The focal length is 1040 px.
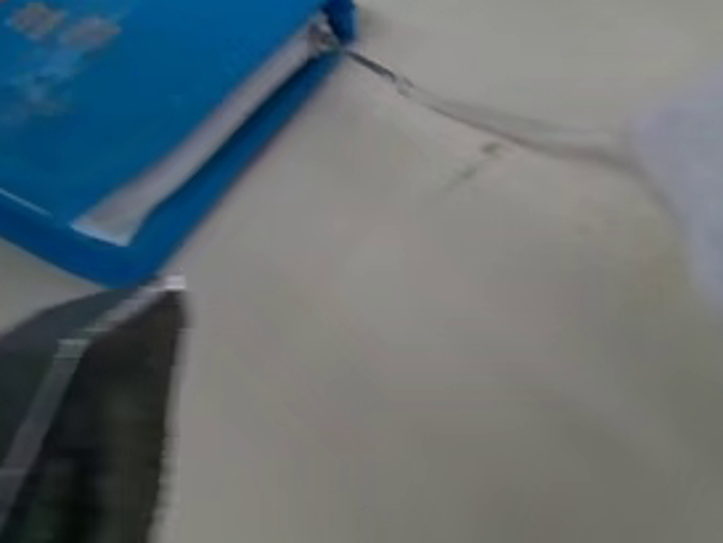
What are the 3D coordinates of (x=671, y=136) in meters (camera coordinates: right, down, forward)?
(0.054, -0.024, 0.179)

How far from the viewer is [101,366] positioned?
0.078 metres

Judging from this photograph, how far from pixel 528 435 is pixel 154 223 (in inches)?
3.33

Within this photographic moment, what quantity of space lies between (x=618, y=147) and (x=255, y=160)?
0.259ft

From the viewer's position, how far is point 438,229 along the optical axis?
211 millimetres

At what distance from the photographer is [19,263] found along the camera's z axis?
0.717 feet

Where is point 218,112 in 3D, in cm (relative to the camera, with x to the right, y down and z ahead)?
(-2.9, -3.3, 21.2)

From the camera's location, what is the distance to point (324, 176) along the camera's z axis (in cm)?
22.5

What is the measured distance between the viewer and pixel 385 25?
0.825 ft

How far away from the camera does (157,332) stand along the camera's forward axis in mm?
92

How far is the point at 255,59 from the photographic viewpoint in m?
0.217

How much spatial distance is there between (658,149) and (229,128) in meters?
0.087

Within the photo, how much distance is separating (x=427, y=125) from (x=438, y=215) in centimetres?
2.7

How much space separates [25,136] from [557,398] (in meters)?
0.116

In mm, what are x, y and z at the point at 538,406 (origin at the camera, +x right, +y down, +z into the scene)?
(30, 23, 177)

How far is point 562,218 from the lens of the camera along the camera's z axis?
207 mm

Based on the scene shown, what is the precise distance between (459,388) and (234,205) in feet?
0.226

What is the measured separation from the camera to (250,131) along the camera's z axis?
0.225m
